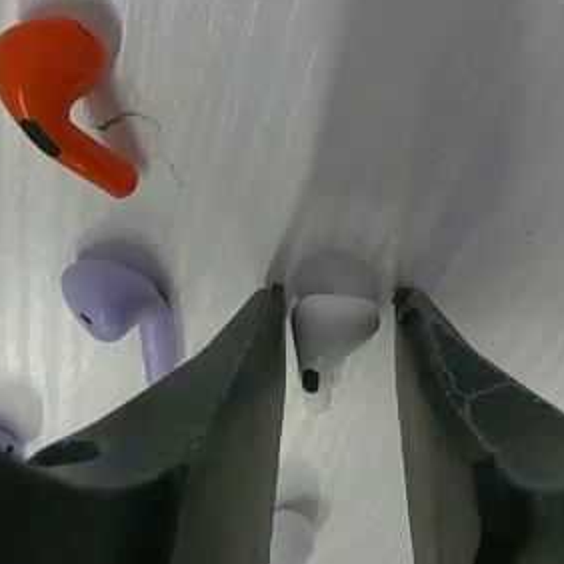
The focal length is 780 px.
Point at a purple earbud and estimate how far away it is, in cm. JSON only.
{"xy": [121, 303], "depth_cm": 13.8}
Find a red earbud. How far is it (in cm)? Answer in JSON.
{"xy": [55, 93], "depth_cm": 11.5}
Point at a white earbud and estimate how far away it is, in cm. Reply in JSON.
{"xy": [335, 317], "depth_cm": 14.2}
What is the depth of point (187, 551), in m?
0.059
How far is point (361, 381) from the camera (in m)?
0.162
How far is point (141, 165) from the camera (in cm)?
13.3
